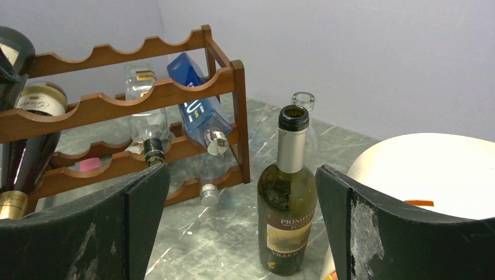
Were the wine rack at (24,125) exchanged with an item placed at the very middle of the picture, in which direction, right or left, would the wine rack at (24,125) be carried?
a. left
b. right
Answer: b. right
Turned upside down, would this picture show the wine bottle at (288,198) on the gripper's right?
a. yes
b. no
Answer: b. no
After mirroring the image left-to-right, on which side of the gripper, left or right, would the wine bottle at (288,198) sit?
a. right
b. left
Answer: b. left
